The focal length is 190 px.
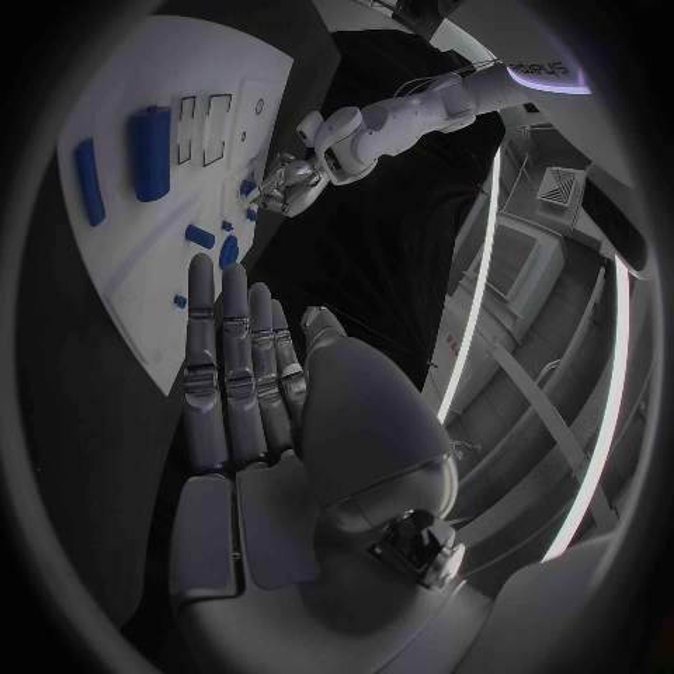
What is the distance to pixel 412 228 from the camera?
1.018 metres

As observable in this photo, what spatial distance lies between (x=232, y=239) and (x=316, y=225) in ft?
2.244

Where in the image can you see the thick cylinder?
[150, 153]

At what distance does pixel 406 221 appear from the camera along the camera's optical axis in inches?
39.32

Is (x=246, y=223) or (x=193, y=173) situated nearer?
(x=193, y=173)

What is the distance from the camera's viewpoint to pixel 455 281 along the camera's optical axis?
8.227 ft

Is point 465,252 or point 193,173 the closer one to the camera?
point 193,173

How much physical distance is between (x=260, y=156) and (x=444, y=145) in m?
1.305

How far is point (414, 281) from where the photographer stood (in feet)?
3.692

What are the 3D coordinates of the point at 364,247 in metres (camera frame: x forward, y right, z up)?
(1.006, 0.183, 0.397)

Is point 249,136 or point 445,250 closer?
point 249,136

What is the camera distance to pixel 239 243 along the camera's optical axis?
0.385 meters

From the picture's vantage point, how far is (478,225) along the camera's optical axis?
2.260 m

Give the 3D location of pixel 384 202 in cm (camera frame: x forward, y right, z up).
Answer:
(94.7, 29.6, 60.5)

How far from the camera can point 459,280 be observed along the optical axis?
2.464 m

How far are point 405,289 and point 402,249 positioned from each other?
0.205 metres

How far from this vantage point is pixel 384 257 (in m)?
1.042

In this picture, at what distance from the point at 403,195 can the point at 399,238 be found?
209 mm
